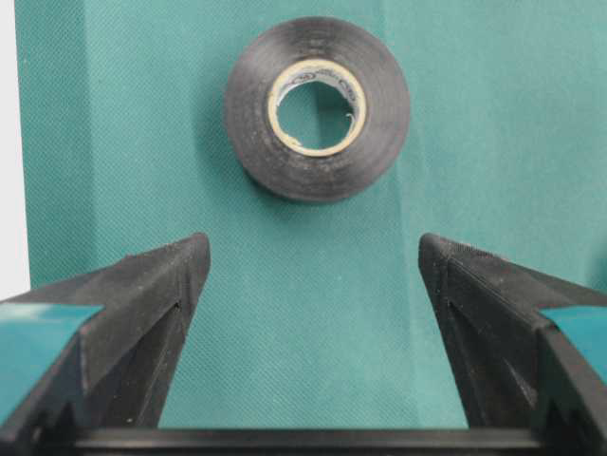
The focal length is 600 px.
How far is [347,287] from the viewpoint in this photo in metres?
0.236

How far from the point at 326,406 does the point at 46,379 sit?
156mm

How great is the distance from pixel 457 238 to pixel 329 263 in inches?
2.05

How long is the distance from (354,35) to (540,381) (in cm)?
16.4

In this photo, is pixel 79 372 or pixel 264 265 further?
pixel 264 265

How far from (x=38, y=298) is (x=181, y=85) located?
148 mm

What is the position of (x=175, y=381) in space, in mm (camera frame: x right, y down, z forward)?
(-45, 60, 229)

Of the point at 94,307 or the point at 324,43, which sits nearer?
the point at 94,307

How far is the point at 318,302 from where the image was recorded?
235 mm

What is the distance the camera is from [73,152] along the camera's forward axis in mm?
236

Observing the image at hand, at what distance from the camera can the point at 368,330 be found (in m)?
0.235

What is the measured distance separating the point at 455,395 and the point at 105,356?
16.6 centimetres

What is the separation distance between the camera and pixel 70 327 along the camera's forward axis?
9.7 centimetres

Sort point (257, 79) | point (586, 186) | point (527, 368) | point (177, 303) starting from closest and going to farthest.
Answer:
point (527, 368) < point (177, 303) < point (257, 79) < point (586, 186)

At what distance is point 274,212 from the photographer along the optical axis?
23.8 centimetres

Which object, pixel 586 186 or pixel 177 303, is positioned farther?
pixel 586 186

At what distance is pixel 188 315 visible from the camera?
0.499 ft

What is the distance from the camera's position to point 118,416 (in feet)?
0.411

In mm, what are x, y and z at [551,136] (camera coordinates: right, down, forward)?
(105, -36, 245)

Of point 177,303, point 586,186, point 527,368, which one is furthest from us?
point 586,186

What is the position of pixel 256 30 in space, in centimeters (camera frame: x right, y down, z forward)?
(-1.5, -7.8, 24.4)

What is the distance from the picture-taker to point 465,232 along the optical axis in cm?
24.1

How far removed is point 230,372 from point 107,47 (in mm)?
137
